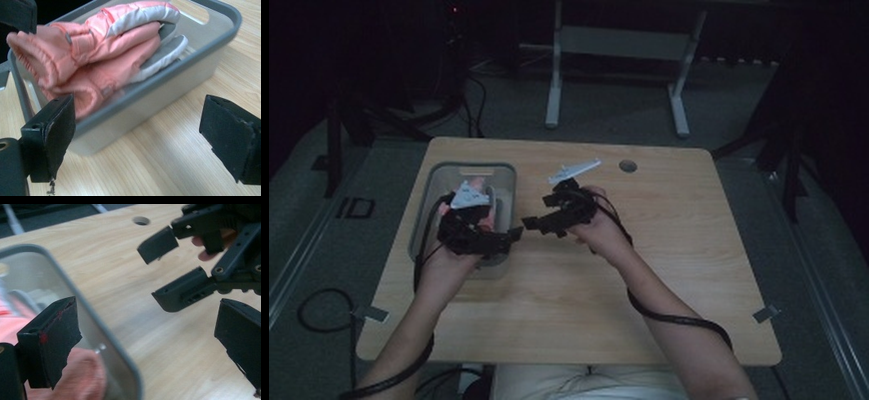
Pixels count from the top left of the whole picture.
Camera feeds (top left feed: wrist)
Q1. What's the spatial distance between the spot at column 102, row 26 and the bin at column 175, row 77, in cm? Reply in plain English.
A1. Straight-line distance, the spot at column 102, row 26 to the bin at column 175, row 77: 9.1 cm.

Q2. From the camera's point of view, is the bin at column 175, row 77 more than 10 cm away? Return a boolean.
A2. true

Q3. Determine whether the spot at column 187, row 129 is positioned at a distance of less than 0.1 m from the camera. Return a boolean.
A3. false

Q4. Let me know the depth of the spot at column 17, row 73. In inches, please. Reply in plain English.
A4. The spot at column 17, row 73 has a depth from the camera of 8.4 in.

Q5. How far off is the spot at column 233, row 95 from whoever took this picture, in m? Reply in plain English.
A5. The z-distance from the camera to the spot at column 233, row 95 is 0.251 m.

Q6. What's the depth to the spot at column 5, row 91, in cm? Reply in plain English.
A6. Relative to the camera, the spot at column 5, row 91 sits at a depth of 31.7 cm.

